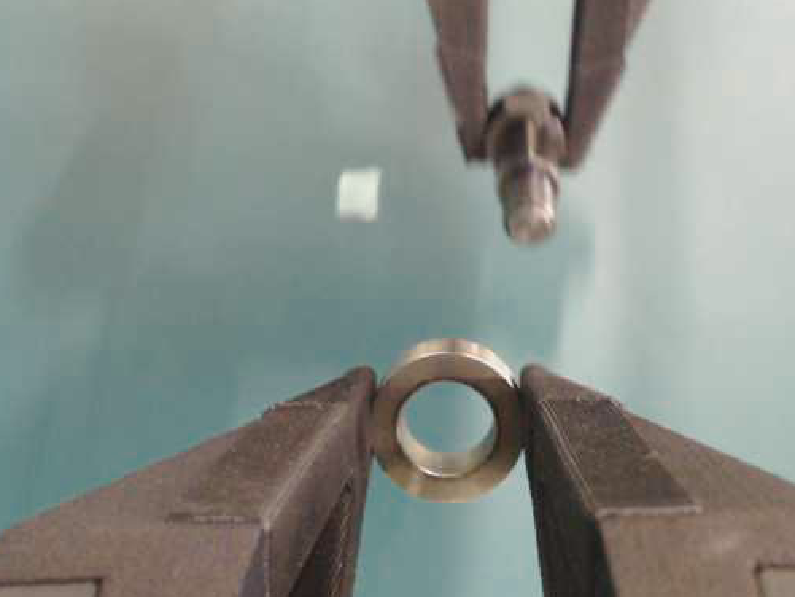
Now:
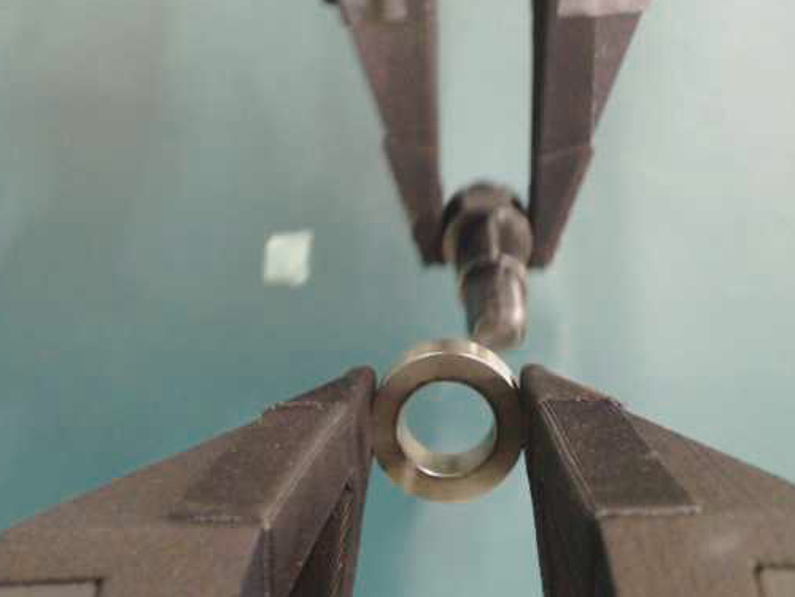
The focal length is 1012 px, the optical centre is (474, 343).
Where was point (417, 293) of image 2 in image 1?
[478, 229]
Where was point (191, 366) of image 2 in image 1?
[267, 290]
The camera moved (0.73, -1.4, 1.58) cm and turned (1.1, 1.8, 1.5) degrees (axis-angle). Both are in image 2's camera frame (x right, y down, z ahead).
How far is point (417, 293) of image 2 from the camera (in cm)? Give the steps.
Same point in image 1: (478, 229)
Lens distortion: small
Corrected for the turn = (478, 229) rotated by (-1.1, -1.8, -1.5) degrees = (443, 249)
Disparity in y = 249 - 293 = -44 px
Pixels from centre = 249 - 343 = -94 px
Depth = (focal length * move down - pixels from centre * move ahead) / disparity = (1012 * (-1.4) - (-94) * 1.58) / (-44) = (-1416.8 - (-148.52)) / (-44) = -1268.28 / (-44) = 28.8 cm
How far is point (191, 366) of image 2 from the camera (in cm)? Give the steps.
Same point in image 1: (267, 290)
Lens distortion: small
Corrected for the turn = (267, 290) rotated by (-1.1, -1.8, -1.5) degrees = (233, 315)
Disparity in y = 315 - 366 = -51 px
Pixels from centre = 315 - 343 = -28 px
Depth = (focal length * move down - pixels from centre * move ahead) / disparity = (1012 * (-1.4) - (-28) * 1.58) / (-51) = (-1416.8 - (-44.24)) / (-51) = -1372.56 / (-51) = 26.9 cm
